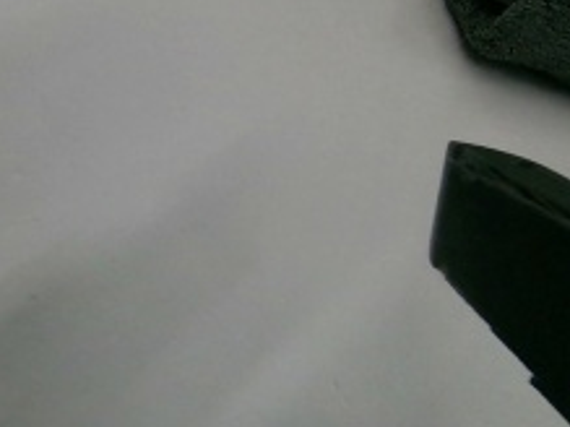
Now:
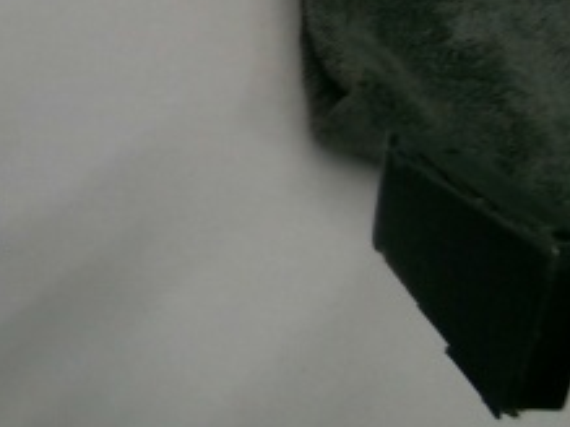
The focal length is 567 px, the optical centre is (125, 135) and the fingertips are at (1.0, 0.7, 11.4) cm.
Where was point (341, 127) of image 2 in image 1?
[509, 33]
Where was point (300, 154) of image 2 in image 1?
[455, 73]
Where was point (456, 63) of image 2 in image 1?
out of view
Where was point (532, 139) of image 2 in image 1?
out of view
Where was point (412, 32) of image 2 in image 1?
out of view
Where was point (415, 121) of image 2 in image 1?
out of view
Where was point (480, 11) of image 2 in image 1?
out of view
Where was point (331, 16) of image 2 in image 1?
out of view
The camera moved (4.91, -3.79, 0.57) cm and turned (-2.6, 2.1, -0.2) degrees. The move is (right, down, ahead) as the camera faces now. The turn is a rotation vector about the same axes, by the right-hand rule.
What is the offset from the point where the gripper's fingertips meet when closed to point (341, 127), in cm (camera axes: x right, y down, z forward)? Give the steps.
In image 1: (509, 33)
Lens distortion: small
Without the rotation = (509, 33) rotated by (2.6, -2.1, 0.2) degrees = (483, 10)
Shift in x = 483 − 341 = 142 px
Pixels from centre = 483 − 125 = 358 px
Depth = (focal length × move right − pixels from centre × move ahead) ÷ shift = (567 × 4.91 − 358 × 0.57) ÷ 142 = (2783.97 − 204.06) ÷ 142 = 2579.91 ÷ 142 = 18.2 cm
Right of the camera = (x − centre x) × depth ÷ focal length = (341 − 125) × 18.2 ÷ 567 = 6.9 cm
Down from the camera = (y − centre y) × depth ÷ focal length = (127 − 135) × 18.2 ÷ 567 = -0.3 cm
From the fingertips = (right, down, depth) − fingertips = (6.9, -0.3, 18.2) − (1.0, 0.7, 11.4) = (5.9, -1.0, 6.8) cm
If I closed now, would that point be between the fingertips? no
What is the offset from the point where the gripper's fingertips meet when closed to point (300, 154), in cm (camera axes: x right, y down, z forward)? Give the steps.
In image 1: (455, 73)
Lens distortion: small
Without the rotation = (455, 73) rotated by (2.6, -2.1, 0.2) degrees = (430, 49)
Shift in x = 430 − 300 = 130 px
Pixels from centre = 430 − 125 = 305 px
Depth = (focal length × move right − pixels from centre × move ahead) ÷ shift = (567 × 4.91 − 305 × 0.57) ÷ 130 = (2783.97 − 173.85) ÷ 130 = 2610.12 ÷ 130 = 20.1 cm
Right of the camera = (x − centre x) × depth ÷ focal length = (300 − 125) × 20.1 ÷ 567 = 6.2 cm
Down from the camera = (y − centre y) × depth ÷ focal length = (154 − 135) × 20.1 ÷ 567 = 0.7 cm
From the fingertips = (right, down, depth) − fingertips = (6.2, 0.7, 20.1) − (1.0, 0.7, 11.4) = (5.2, 0.0, 8.7) cm
If I closed now, would that point be between the fingertips? no
